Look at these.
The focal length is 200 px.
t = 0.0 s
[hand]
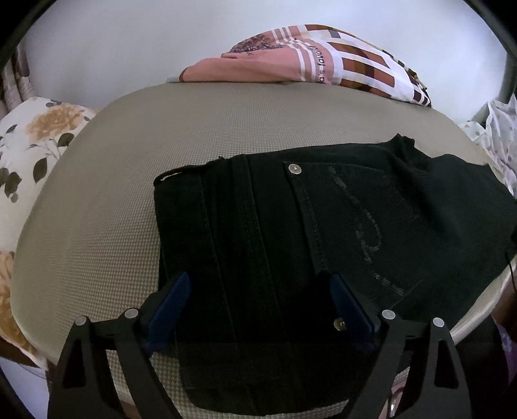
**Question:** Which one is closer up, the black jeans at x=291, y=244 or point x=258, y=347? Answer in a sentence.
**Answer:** Between the black jeans at x=291, y=244 and point x=258, y=347, the one that comes first in depth is point x=258, y=347.

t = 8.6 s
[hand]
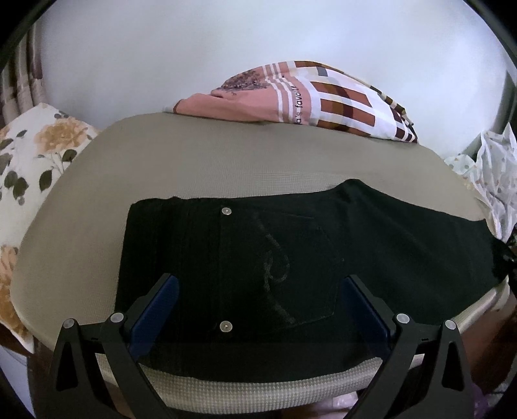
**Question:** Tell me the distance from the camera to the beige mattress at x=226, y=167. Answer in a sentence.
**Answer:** Seen from the camera, the beige mattress at x=226, y=167 lies at a depth of 31.6 cm.

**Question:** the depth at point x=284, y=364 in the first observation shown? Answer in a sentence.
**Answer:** Point x=284, y=364 in the first observation shown has a depth from the camera of 8.6 cm.

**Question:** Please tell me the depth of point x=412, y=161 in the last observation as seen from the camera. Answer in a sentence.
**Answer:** The z-distance from the camera to point x=412, y=161 in the last observation is 42.8 cm.

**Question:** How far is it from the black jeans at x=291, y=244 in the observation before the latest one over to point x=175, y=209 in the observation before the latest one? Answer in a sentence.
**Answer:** The black jeans at x=291, y=244 in the observation before the latest one and point x=175, y=209 in the observation before the latest one are 8.4 cm apart.

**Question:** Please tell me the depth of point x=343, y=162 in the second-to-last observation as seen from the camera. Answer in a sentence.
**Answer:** The range from the camera to point x=343, y=162 in the second-to-last observation is 16.3 cm.

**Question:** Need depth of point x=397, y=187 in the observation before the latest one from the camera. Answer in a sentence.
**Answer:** Seen from the camera, point x=397, y=187 in the observation before the latest one lies at a depth of 16.0 cm.

